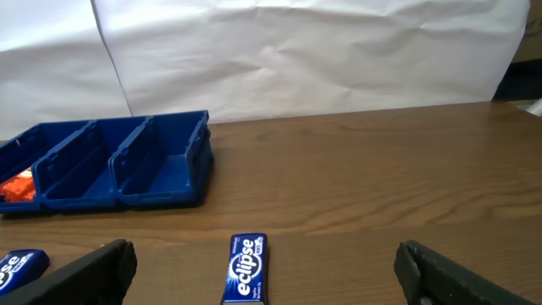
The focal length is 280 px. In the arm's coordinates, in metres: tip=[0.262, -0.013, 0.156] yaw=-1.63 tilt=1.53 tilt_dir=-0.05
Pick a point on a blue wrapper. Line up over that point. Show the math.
Blue wrapper: pixel (246, 291)
Spot straight below the gripper: below the image
Offset right in the image ≈ -0.035 m
Offset up in the image ≈ 0.077 m
Image right, in the arm's axes = (cos(yaw), sin(yaw)) = (cos(-1.63), sin(-1.63)) = (-0.059, -0.998)
Image up, in the arm's axes = (-sin(yaw), cos(yaw)) = (0.998, -0.059)
Move = offset right × image right + offset up × image up = -0.035 × (-0.059, -0.998) + 0.077 × (0.998, -0.059) = (0.079, 0.030) m
Goal = tip + move = (0.262, -0.013) + (0.079, 0.030) = (0.341, 0.017) m
Distance to move = √(0.079² + 0.030²) = 0.085 m
Lined up already (within 0.02 m)? 0.085 ≥ 0.02, so no
